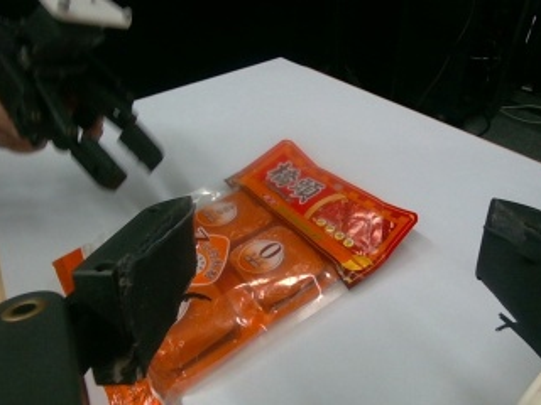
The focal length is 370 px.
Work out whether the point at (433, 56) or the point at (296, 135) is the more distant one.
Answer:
point at (433, 56)
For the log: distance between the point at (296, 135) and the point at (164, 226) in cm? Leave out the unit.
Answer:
40.9
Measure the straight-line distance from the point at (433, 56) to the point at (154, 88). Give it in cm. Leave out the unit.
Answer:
105.9
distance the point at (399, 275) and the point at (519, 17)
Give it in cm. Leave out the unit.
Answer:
149.0
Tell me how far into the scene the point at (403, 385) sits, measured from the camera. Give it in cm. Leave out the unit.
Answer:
22.2
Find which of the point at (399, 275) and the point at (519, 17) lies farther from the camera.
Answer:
point at (519, 17)
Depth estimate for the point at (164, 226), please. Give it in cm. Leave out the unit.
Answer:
7.8
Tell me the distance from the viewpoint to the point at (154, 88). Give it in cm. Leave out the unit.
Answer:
118.4
